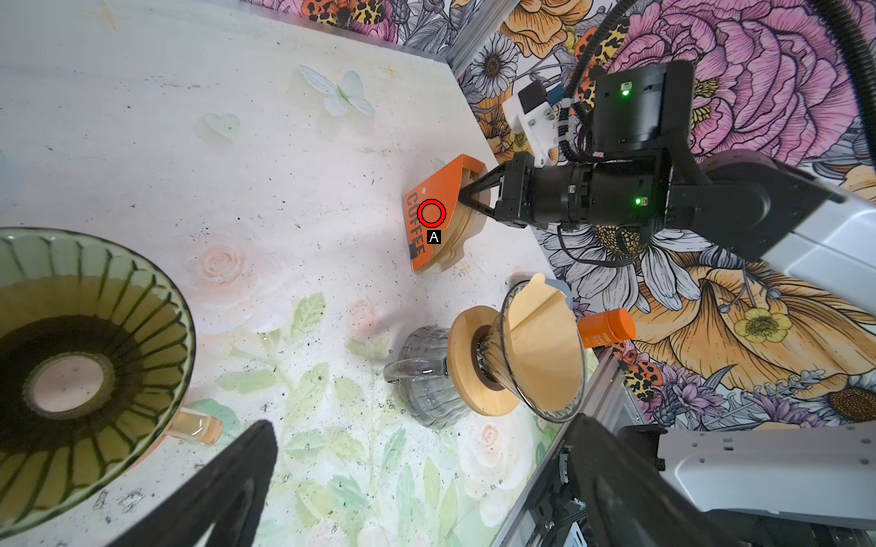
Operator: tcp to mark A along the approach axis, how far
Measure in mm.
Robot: Still 343 millimetres.
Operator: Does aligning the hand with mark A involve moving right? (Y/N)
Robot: Y
